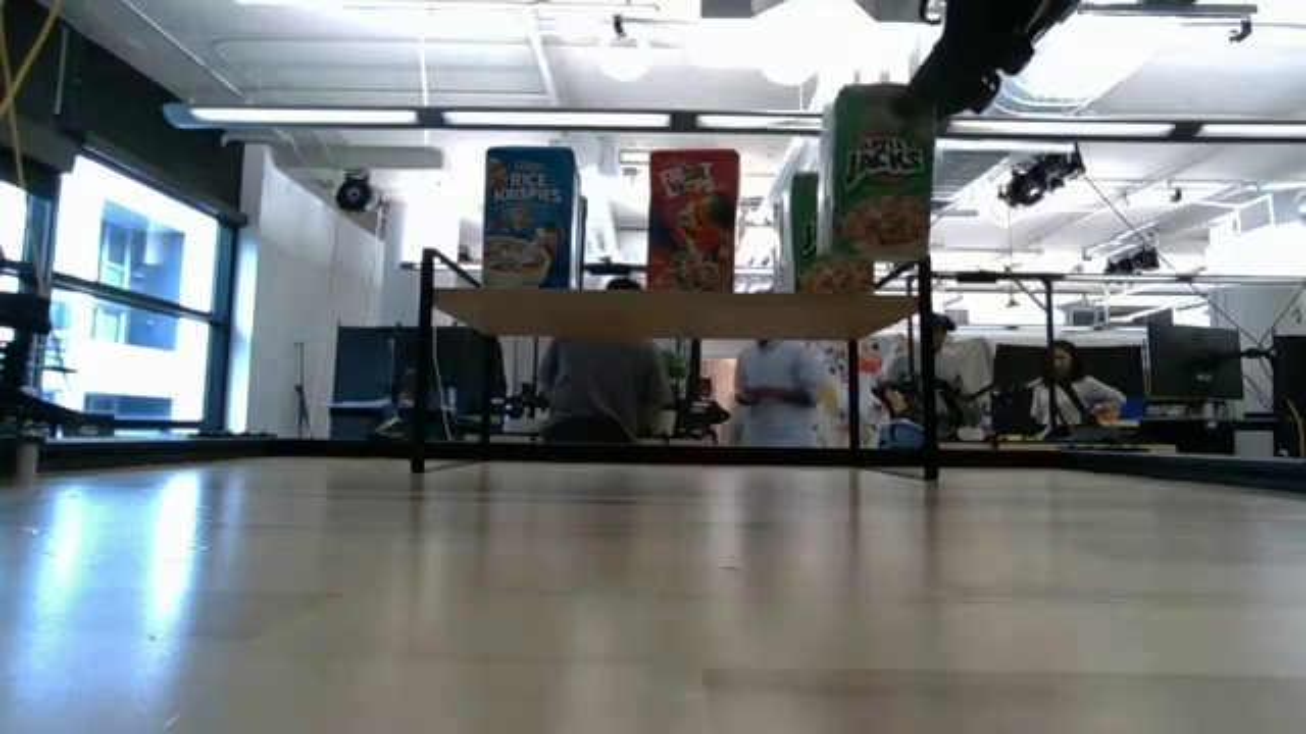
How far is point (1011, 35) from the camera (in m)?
0.441
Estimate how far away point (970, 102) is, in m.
0.515
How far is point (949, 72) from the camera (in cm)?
46.7
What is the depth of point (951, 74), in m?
0.466
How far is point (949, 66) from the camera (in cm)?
46.7
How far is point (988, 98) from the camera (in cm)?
53.8
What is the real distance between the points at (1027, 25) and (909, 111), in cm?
8.7
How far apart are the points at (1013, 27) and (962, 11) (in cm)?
3.4
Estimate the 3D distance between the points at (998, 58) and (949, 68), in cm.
3.1
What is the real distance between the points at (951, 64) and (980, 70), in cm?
2.1
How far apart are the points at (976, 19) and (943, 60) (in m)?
0.032
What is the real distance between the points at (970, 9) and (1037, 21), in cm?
4.9
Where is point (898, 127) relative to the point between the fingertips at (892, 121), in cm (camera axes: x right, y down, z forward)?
0.9, 0.0, 1.3
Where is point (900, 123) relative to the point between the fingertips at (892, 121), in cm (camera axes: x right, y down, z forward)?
1.1, -0.3, 1.3
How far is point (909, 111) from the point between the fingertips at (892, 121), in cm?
2.3
